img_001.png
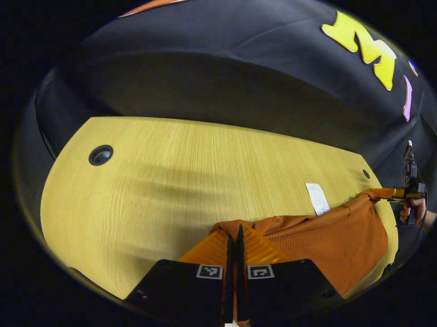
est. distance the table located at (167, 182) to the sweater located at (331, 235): 29.5 cm
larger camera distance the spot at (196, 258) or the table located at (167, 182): the table located at (167, 182)
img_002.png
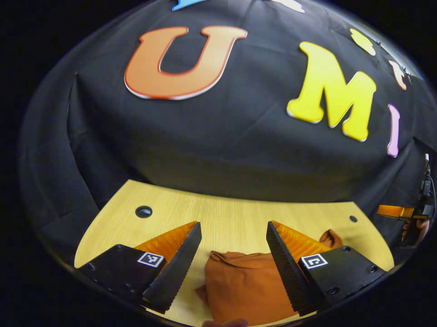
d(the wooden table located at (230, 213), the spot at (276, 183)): 17.6 cm
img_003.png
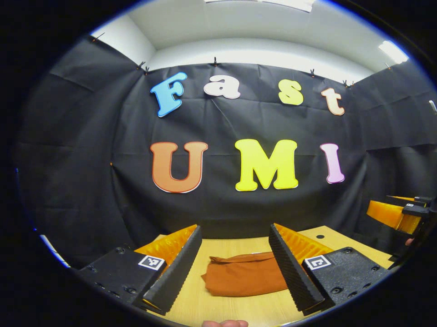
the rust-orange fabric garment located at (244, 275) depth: 34.8 cm
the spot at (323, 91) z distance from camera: 71.7 cm
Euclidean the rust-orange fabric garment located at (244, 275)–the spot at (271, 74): 124.4 cm
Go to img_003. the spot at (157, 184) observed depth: 70.4 cm
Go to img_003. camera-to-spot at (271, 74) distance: 77.3 cm
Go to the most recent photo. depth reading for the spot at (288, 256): 6.3 cm
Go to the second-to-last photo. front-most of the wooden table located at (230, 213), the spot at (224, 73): the spot at (224, 73)
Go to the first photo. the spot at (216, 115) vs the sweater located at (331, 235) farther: the spot at (216, 115)
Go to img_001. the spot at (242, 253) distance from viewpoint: 8.6 cm
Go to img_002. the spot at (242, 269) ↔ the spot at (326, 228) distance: 35.1 cm
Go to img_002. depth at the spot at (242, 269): 22.0 cm
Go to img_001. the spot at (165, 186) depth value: 19.0 cm
